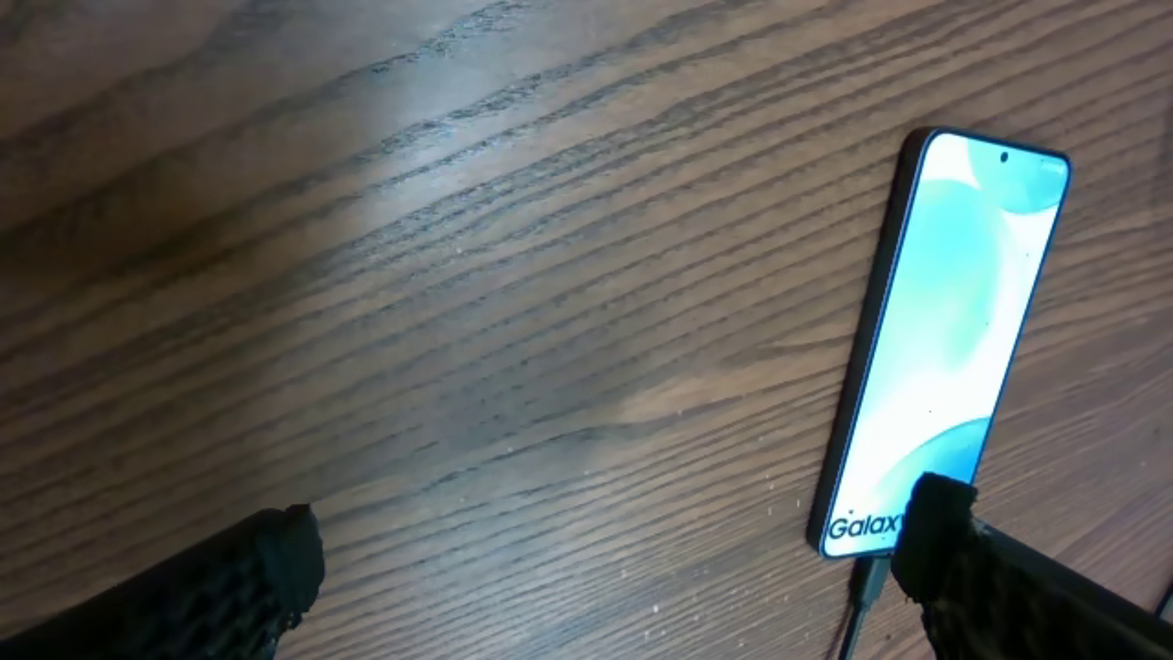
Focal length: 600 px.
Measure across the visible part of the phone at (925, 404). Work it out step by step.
Actual size ≈ 15.6 cm
Edge pixels: (888, 551), (992, 139)
Size in the image = √((992 − 888)² + (551 − 139)²) = 425 px
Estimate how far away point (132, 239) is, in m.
0.124
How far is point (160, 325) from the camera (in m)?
0.130
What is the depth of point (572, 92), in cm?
14.9
